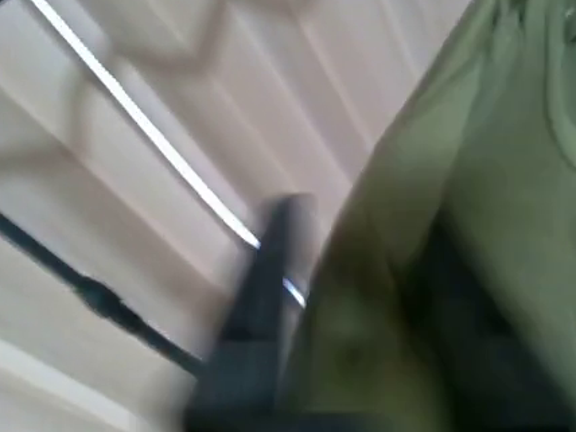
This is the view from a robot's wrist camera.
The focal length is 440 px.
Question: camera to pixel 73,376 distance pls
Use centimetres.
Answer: Roughly 74 centimetres.

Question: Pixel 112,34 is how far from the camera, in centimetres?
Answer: Roughly 52 centimetres.

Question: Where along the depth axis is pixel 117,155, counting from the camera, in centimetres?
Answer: Roughly 60 centimetres.

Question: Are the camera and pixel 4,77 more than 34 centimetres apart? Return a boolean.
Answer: True

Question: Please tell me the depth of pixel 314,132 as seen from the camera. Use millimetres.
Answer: Roughly 680 millimetres.

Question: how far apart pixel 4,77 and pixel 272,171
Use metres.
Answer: Roughly 0.36 metres.

